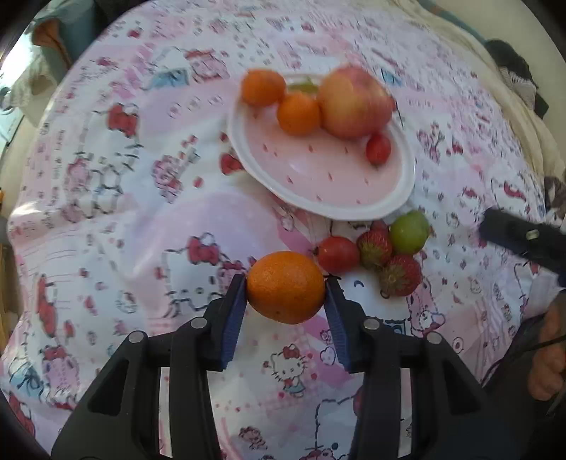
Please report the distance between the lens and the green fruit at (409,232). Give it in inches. 6.1 in
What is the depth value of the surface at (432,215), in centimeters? 19.7 cm
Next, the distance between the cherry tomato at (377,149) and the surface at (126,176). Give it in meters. 0.249 m
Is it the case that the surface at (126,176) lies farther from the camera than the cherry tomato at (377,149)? No
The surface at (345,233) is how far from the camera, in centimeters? 18.2 cm
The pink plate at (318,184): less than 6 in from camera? No
